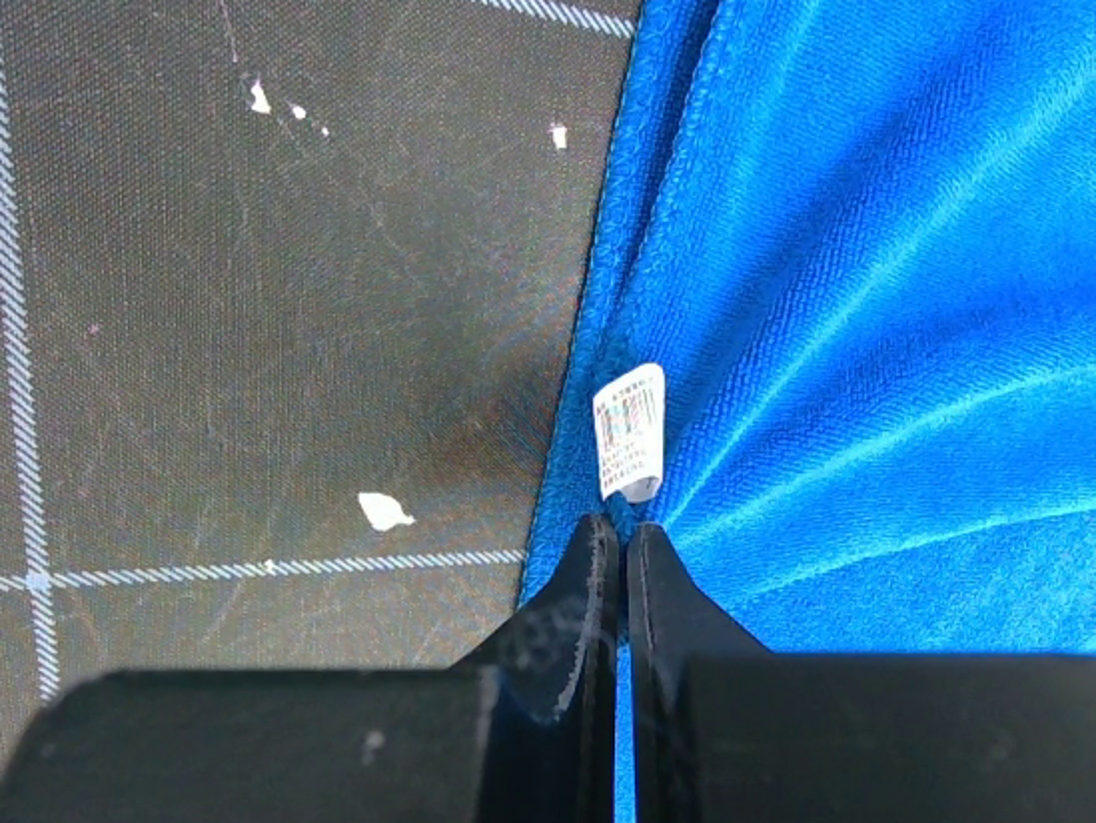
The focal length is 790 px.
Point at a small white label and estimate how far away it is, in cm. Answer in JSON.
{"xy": [627, 406], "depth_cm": 14.5}
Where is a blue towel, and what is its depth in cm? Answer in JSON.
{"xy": [939, 232], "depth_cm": 17.5}
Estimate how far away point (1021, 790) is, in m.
0.03
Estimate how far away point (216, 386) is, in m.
0.14
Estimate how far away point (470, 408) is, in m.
0.16
